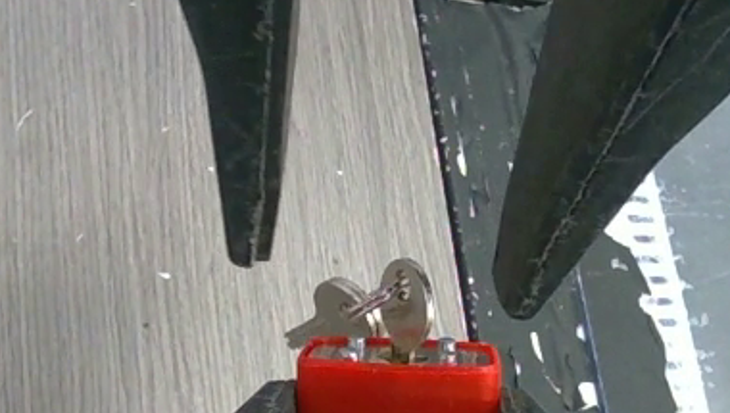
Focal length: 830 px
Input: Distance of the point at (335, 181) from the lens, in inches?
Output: 14.3
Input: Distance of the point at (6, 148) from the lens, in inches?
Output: 12.3
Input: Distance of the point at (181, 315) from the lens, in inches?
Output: 12.3
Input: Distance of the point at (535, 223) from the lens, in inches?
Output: 4.6
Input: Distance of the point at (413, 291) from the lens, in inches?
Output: 5.4
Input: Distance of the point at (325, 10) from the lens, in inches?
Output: 15.6
